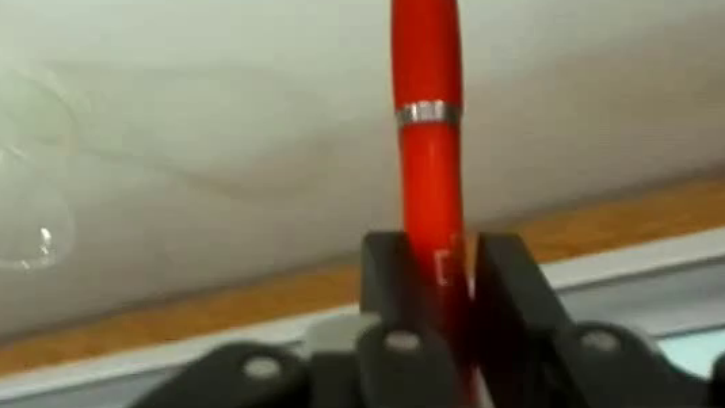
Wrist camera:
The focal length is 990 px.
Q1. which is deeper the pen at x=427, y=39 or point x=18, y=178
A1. point x=18, y=178

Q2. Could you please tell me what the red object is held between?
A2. The black gripper's fingers

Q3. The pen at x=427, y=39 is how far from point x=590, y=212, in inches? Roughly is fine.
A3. 10

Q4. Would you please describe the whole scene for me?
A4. A black gripper reaches in from the bottom of the view, with a shiny red pen-like object with a silver band upright between its fingers. Behind it is a pale, blurry surface with a brown strip and a white and grey edge running diagonally below it. Something clear and shiny is partly visible at the left edge.

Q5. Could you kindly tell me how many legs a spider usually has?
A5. A spider usually has eight legs.

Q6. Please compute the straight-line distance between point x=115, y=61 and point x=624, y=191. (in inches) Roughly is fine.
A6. 10

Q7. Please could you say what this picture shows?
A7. It shows a close-up of a black gripper holding a red pen-like object with a silver band, in front of a pale, blurred background.

